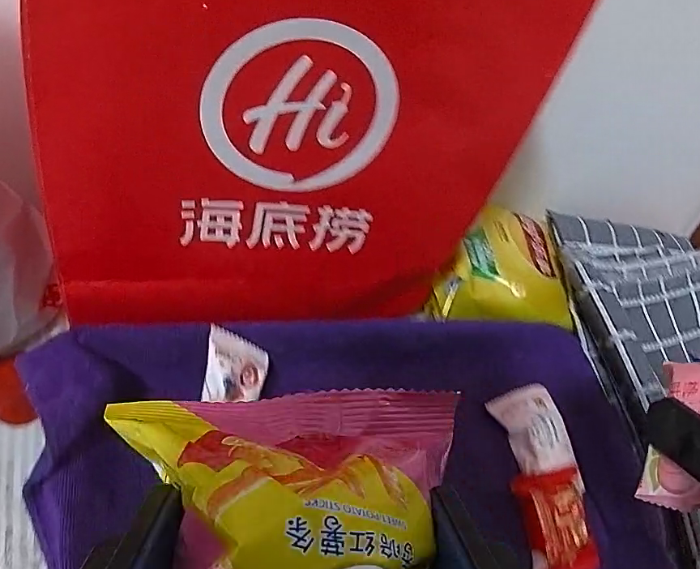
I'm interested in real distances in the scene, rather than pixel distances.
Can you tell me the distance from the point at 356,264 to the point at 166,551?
0.206 meters

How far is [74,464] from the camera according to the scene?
0.180 metres

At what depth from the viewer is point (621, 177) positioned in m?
0.451

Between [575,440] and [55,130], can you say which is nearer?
[55,130]

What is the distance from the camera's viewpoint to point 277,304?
0.282 meters

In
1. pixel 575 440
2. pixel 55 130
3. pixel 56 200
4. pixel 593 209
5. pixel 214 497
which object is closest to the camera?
pixel 214 497

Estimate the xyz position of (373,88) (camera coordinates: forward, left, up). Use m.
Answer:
(0.201, -0.011, 0.084)

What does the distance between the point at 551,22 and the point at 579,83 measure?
21.1cm

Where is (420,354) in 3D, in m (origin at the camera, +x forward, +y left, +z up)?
(0.307, -0.044, -0.043)

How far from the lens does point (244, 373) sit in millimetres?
248

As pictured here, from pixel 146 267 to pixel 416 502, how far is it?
19.2cm

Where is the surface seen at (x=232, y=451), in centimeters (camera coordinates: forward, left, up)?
(10.5, 2.6, -3.7)

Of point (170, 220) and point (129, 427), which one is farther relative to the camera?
point (170, 220)

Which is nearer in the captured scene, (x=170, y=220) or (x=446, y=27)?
(x=446, y=27)

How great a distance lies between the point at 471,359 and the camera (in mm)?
321

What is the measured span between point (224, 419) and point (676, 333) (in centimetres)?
44.4

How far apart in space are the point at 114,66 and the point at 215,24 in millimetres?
41

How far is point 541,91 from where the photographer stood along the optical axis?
214mm

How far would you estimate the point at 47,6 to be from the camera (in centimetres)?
13.2

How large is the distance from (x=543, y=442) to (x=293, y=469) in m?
0.234

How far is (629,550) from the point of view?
246 mm

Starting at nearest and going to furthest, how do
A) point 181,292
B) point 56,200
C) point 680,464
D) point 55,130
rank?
point 680,464
point 55,130
point 56,200
point 181,292

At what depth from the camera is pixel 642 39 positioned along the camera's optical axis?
336 mm
